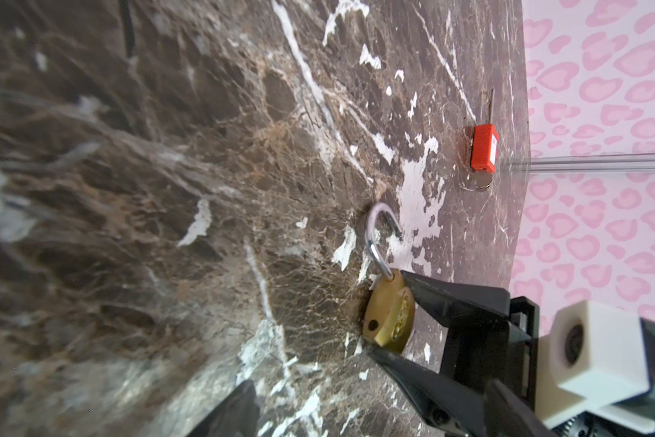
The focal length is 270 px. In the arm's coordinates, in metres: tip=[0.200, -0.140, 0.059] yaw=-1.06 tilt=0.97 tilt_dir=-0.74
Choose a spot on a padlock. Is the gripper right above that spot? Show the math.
Padlock: at (390, 314)
Going straight down, the gripper lands at: (270, 346)
Gap right in the image ≈ 0.071 m
Gap up in the image ≈ -0.008 m (measured in the arm's xy plane; from this camera angle, the point appears above the landing spot)
Image right, in the arm's axes = (cos(yaw), sin(yaw)) = (cos(-1.06), sin(-1.06)) = (0.489, -0.872)
Image up, in the arm's axes = (-sin(yaw), cos(yaw)) = (0.872, 0.489)
Move = gap right × image right + gap up × image up = 0.071 × (0.489, -0.872) + (-0.008) × (0.872, 0.489) = (0.028, -0.066) m
New position = tip + move = (0.200, -0.140) + (0.028, -0.066) = (0.228, -0.206) m
Distance to move = √(0.028² + (-0.066)²) = 0.072 m
Lined up (within 0.02 m)? 0.072 ≥ 0.02, so no
